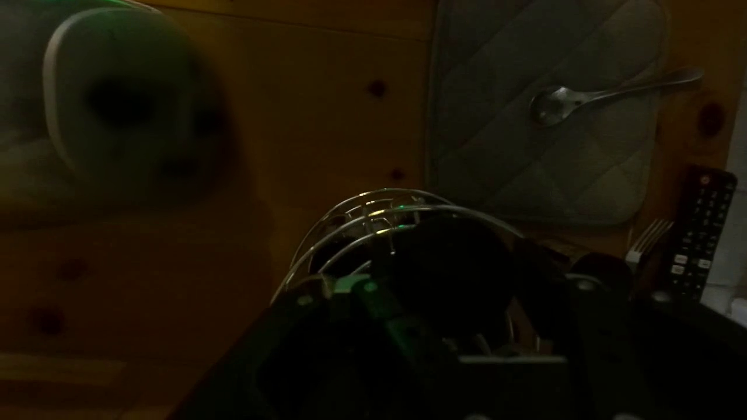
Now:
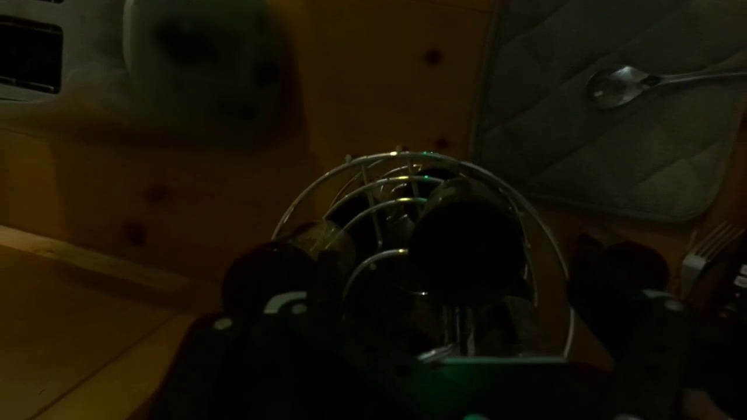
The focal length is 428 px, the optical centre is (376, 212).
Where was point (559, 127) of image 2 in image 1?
[507, 148]
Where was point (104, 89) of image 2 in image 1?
[21, 172]
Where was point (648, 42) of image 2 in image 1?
[574, 64]
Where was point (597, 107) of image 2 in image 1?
[538, 126]
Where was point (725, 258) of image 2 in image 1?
[659, 249]
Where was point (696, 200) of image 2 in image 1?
[630, 202]
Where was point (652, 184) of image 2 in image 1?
[593, 192]
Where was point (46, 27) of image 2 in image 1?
out of view
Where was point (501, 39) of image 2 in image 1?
[443, 68]
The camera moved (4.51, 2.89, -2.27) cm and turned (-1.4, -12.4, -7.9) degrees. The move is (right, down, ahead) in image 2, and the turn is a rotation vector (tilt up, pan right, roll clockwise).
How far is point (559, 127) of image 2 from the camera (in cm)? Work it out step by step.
Same point in image 1: (507, 148)
Lens distortion: small
Corrected for the turn = (507, 148) rotated by (1.4, 12.4, 7.9) degrees = (627, 158)
Parallax in x = 627 - 559 = 68 px
Pixels from centre = 627 - 376 = 251 px
Depth = (focal length * move right - pixels from centre * move ahead) / parallax = (428 * 4.51 - 251 * (-2.27)) / 68 = (1930.28 - (-569.77)) / 68 = 2500.05 / 68 = 36.8 cm
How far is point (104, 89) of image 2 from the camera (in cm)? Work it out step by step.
Same point in image 1: (21, 172)
Lens distortion: small
Corrected for the turn = (21, 172) rotated by (1.4, 12.4, 7.9) degrees = (162, 131)
Parallax in x = 162 - 104 = 58 px
Pixels from centre = 162 - 376 = -214 px
Depth = (focal length * move right - pixels from centre * move ahead) / parallax = (428 * 4.51 - (-214) * (-2.27)) / 58 = (1930.28 - 485.78) / 58 = 1444.5 / 58 = 24.9 cm
